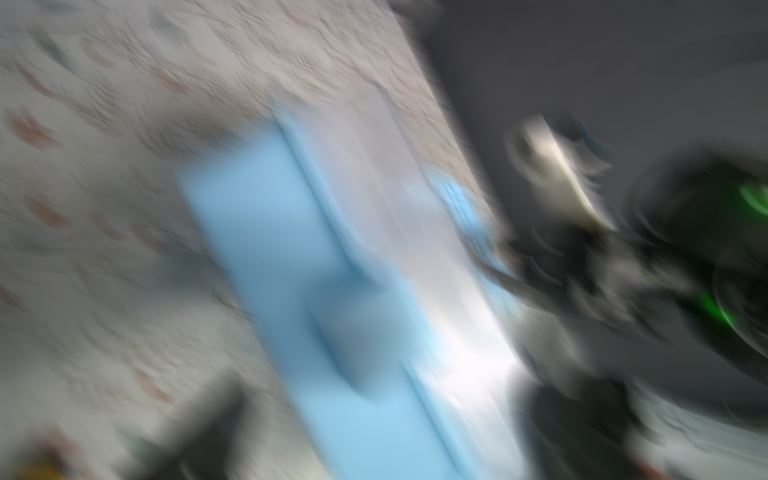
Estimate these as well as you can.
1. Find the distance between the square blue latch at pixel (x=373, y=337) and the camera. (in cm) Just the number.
11.7
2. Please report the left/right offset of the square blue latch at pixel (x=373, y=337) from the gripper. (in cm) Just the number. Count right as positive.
-0.4
